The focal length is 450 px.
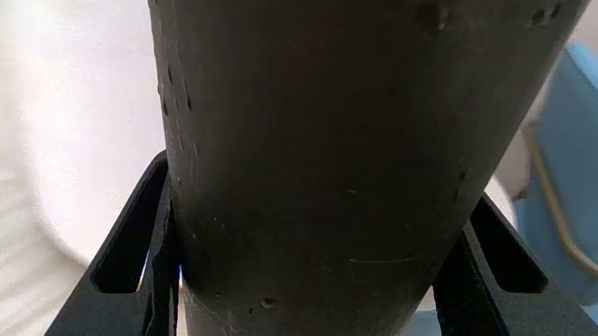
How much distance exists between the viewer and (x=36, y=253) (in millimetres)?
300

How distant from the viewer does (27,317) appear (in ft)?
0.84

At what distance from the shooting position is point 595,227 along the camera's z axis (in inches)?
27.81

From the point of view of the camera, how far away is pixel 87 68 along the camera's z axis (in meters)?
0.22

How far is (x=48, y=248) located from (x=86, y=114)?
0.13 meters

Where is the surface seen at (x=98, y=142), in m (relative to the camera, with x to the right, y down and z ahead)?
(-0.116, -0.014, 0.248)

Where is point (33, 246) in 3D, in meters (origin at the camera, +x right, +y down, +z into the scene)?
(-0.193, 0.057, 0.304)

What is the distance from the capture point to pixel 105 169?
10.12 inches

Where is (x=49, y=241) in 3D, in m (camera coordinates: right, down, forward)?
(-0.184, 0.055, 0.312)

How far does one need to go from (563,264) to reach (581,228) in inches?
2.95

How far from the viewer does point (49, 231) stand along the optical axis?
1.034 ft

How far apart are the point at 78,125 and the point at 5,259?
0.411 feet

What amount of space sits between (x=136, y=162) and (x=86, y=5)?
0.279 ft

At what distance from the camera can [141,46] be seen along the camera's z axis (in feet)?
0.67

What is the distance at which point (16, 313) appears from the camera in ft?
0.85

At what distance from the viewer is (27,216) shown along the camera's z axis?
0.33 metres
